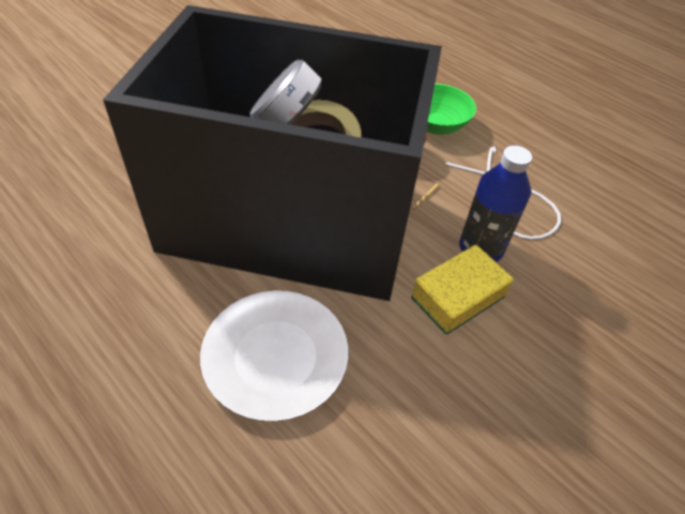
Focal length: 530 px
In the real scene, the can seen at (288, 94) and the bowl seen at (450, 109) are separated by 41.3 centimetres, point to point.
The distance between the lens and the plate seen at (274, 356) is 57.5 centimetres.
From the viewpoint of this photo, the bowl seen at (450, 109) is 87.7 centimetres away.
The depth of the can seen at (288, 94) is 54.5 centimetres.
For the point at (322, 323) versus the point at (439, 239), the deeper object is the point at (439, 239).
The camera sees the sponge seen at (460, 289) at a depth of 60.6 centimetres.
